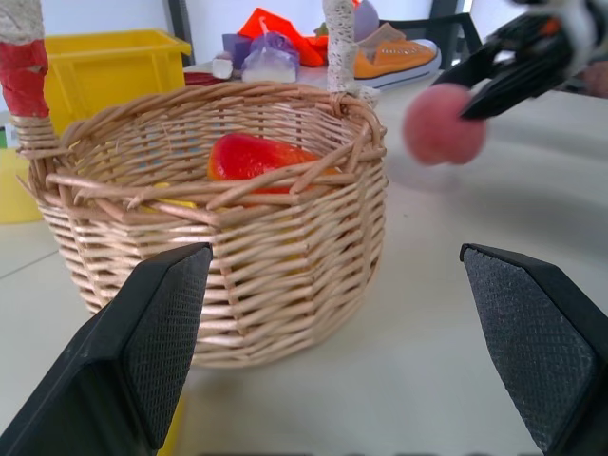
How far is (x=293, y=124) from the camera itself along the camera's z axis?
297mm

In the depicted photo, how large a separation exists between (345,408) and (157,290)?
0.141 meters

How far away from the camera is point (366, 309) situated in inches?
9.08

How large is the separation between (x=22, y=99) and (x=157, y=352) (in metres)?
0.148

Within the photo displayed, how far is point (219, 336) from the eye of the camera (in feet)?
0.595

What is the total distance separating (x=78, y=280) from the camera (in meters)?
0.193

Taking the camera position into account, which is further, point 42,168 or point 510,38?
point 510,38

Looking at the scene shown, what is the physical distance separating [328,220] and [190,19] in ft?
3.174

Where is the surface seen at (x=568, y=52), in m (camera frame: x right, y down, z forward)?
(0.178, -0.121, 0.250)

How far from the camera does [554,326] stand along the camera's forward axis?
0.066m

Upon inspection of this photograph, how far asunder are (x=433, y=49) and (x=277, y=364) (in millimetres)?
719

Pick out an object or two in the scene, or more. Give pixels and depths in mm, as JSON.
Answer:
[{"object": "basket", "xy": [238, 257], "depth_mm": 158}]

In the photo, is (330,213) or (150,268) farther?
(330,213)

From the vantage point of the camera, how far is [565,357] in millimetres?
63

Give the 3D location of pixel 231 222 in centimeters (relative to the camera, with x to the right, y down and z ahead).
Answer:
(-2.8, -0.3, 14.7)

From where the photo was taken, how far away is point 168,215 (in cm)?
14.7

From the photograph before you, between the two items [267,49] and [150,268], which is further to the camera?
[267,49]

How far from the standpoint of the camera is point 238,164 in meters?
0.244
